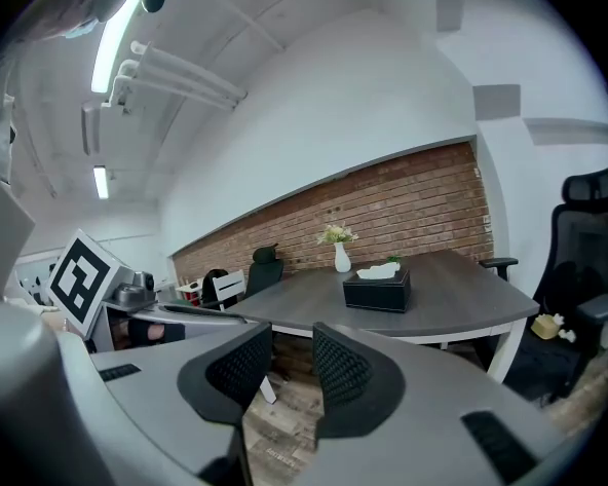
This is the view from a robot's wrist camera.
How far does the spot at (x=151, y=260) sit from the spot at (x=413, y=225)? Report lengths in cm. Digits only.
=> 504.0
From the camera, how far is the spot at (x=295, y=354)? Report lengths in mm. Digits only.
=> 1249
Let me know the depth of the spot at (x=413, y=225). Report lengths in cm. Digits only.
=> 94.3
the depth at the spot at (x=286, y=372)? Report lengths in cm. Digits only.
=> 100.2
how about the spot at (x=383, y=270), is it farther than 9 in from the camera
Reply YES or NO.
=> YES
